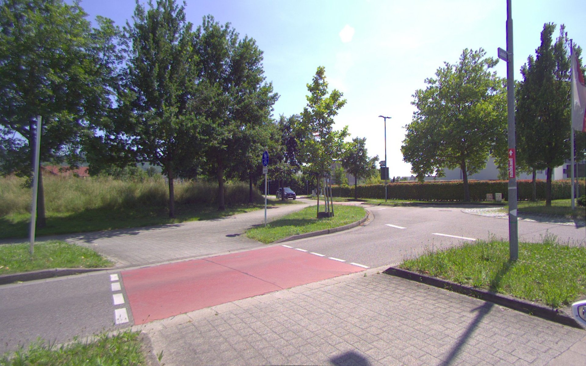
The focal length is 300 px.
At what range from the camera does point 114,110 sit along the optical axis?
15945 mm

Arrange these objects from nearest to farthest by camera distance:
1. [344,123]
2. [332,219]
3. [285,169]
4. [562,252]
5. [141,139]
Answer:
[562,252] → [332,219] → [344,123] → [141,139] → [285,169]

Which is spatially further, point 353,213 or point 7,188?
point 7,188

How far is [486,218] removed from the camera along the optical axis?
13.1m

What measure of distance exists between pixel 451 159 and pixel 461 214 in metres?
21.1

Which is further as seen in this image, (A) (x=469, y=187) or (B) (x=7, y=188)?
(A) (x=469, y=187)

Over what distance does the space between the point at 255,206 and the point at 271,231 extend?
46.6ft

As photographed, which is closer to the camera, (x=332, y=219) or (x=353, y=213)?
(x=332, y=219)

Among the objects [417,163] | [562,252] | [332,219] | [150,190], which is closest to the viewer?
[562,252]

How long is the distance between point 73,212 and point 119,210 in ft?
7.32

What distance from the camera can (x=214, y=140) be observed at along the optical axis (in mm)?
17585

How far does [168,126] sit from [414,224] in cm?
1137

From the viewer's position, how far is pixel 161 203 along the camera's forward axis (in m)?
21.1

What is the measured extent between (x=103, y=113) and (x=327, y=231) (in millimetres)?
11964

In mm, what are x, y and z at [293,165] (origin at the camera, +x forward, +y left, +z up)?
(32119, 217, 1986)

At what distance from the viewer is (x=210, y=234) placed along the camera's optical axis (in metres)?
10.4

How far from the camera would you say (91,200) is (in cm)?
1825

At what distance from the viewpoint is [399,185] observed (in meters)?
44.2

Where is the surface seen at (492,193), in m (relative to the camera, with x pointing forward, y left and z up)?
(38.60, -25.30, -0.97)

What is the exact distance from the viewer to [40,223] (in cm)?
1349

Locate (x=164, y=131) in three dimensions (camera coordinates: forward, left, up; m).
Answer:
(14.44, 6.29, 2.49)

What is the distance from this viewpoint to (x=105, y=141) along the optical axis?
608 inches

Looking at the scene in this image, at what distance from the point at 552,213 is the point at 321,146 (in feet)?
36.0
